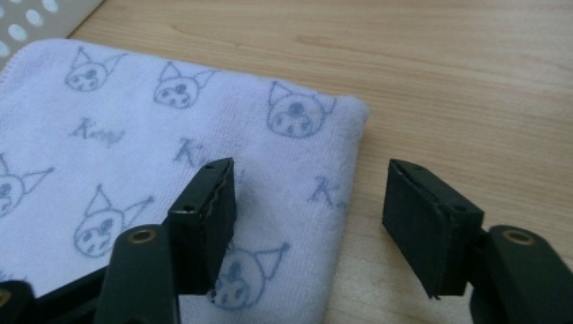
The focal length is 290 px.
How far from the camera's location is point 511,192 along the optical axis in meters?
0.111

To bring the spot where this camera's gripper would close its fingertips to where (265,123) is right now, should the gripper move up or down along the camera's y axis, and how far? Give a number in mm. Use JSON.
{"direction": "up", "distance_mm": 20}

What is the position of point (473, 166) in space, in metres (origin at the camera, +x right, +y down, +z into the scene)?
(0.076, 0.002, 0.118)

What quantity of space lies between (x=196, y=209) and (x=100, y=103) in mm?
98

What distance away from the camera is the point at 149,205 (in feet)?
0.327

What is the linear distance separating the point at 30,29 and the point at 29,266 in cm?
17.0

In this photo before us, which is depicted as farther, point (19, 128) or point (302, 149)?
point (19, 128)

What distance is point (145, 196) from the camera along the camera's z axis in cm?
10.2

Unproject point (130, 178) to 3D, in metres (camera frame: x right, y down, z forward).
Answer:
(-0.057, 0.006, 0.107)

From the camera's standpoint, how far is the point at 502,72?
5.52 inches

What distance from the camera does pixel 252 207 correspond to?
9.5cm

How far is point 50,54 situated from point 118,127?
65mm

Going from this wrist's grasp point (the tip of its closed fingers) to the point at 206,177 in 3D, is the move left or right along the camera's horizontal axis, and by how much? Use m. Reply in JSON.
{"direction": "left", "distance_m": 0.029}

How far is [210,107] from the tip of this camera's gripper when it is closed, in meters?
0.047

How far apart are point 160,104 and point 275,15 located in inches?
4.30

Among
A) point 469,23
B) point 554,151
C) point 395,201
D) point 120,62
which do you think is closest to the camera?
point 395,201

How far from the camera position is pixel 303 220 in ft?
0.299

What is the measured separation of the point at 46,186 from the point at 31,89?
55 mm

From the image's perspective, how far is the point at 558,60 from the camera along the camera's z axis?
13.9cm

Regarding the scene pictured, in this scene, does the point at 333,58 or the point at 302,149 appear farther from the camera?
the point at 333,58

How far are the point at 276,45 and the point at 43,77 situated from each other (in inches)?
4.67

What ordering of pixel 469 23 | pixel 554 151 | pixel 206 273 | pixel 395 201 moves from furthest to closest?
pixel 469 23
pixel 554 151
pixel 395 201
pixel 206 273

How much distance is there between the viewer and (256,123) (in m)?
0.107

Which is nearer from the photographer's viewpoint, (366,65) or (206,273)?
(206,273)

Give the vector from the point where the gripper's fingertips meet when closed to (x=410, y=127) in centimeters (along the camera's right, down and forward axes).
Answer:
(4.7, -2.2, 1.9)

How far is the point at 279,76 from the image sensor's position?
6.33 inches

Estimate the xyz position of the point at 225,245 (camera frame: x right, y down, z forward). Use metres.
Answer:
(-0.017, 0.023, 0.082)
